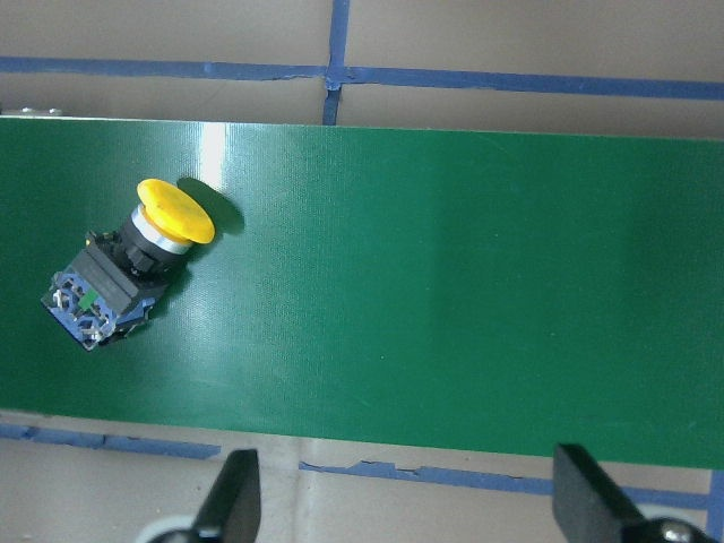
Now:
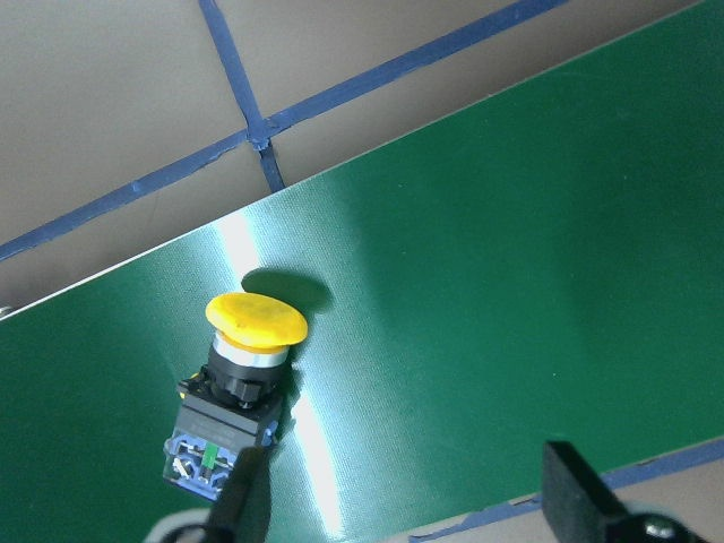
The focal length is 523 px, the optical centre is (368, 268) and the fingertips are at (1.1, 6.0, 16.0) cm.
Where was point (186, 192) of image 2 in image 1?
[247, 93]
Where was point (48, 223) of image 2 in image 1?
[112, 60]
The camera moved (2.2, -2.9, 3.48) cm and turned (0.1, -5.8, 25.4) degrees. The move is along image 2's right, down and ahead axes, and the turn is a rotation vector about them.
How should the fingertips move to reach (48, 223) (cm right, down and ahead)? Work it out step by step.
Match in image 1: (112, 60)
Lens distortion: small
Corrected for the turn = (112, 60) rotated by (-0.1, 5.8, -25.4) degrees = (114, 183)
Parallax in x = 114 - 48 = 66 px
Pixels from centre = 114 - 368 = -254 px
Depth = (focal length * move right - pixels from centre * move ahead) / parallax = (523 * 2.2 - (-254) * 3.48) / 66 = (1150.6 - (-883.92)) / 66 = 2034.52 / 66 = 30.8 cm
Right of the camera ≈ -19.0 cm
Down from the camera ≈ -2.6 cm
From the fingertips = (right, down, depth) - fingertips = (-19.0, -2.6, 30.8) - (1.1, 6.0, 16.0) = (-20.1, -8.6, 14.8) cm
Between the fingers? no
